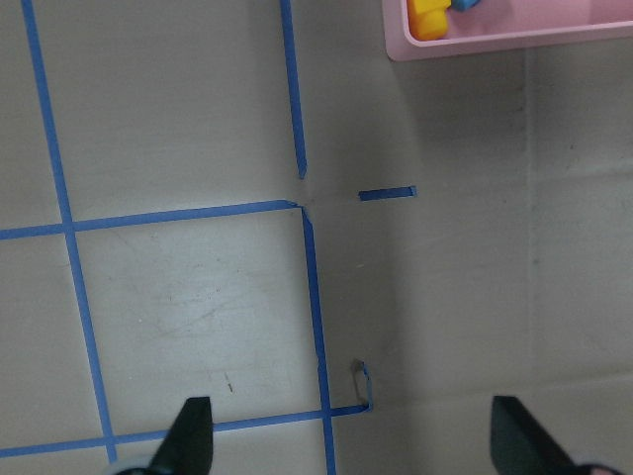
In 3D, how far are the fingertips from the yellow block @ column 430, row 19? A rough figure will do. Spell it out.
thirty-five centimetres
